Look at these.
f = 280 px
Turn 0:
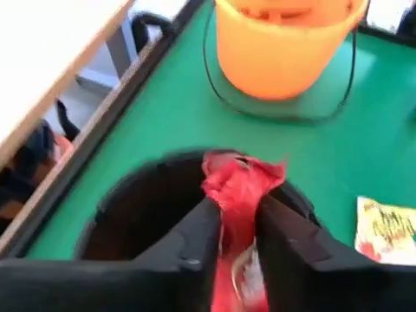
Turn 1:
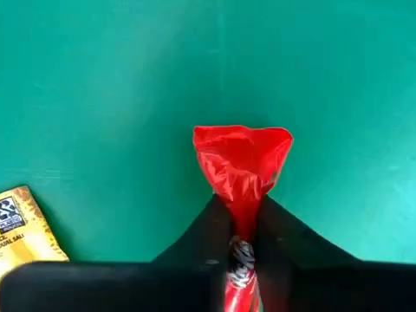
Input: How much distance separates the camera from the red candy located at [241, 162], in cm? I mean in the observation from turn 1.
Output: 9.0cm.
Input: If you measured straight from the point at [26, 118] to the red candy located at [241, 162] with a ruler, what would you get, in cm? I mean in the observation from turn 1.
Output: 7.6cm.
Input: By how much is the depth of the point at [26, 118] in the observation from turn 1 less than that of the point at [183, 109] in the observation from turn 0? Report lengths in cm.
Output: 29.8cm.
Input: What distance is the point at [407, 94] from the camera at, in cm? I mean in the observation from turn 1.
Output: 10.9cm.
